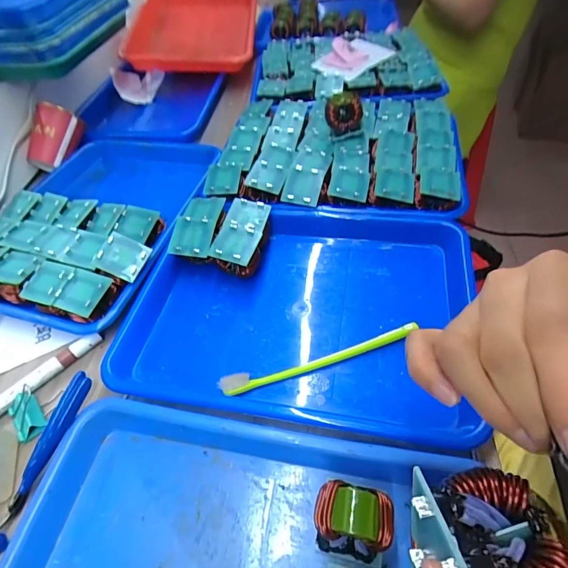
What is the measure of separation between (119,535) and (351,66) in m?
0.740

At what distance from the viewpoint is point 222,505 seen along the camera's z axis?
283 millimetres

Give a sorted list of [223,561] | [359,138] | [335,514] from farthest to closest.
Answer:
1. [359,138]
2. [223,561]
3. [335,514]

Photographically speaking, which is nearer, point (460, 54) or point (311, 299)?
point (311, 299)

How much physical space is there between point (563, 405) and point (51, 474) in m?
0.323

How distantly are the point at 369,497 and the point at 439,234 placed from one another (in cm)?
29.3

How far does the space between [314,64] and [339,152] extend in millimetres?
329

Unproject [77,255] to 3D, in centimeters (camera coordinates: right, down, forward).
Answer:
(-22.8, -3.2, 41.9)

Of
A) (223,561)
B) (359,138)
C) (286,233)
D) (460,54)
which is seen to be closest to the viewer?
(223,561)

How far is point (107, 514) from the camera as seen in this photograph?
28.6 cm

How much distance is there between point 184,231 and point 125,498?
0.254 meters

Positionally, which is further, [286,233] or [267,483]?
[286,233]

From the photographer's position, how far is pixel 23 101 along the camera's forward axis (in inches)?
24.08

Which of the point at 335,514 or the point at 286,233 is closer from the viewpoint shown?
the point at 335,514

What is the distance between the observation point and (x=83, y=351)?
0.381m

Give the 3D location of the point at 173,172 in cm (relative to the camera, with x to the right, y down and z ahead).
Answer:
(-17.4, -17.5, 59.9)

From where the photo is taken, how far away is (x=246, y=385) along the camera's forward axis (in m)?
0.335

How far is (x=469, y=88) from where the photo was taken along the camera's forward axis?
1.055 m

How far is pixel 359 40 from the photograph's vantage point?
730mm

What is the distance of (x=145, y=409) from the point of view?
1.005 feet

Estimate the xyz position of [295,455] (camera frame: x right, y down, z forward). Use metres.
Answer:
(0.009, 0.129, 0.286)

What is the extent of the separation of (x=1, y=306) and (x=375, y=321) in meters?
0.394

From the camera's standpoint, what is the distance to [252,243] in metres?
0.404
